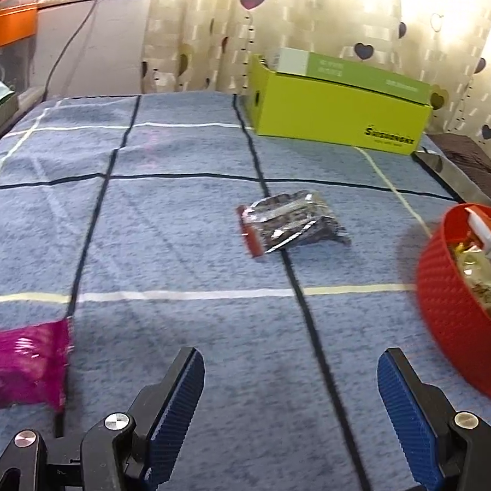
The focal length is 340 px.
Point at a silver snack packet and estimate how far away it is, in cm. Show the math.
Location: (290, 225)
Edge pixels: (240, 230), (335, 214)
Span in the image = sqrt((335 - 240)**2 + (230 - 214)**2) = 96 px
True span ~ 8.3 cm
Depth = focal length * true span / span in the image = 340 * 8.3 / 96 = 29.4 cm
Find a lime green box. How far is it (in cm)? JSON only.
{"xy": [334, 112], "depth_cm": 43.9}
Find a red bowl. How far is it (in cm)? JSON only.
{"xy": [471, 333], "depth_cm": 20.6}
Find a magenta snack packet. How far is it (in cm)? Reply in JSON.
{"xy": [24, 373], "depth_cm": 12.9}
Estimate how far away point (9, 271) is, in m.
0.195
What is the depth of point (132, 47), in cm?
57.8
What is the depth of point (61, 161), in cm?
30.6
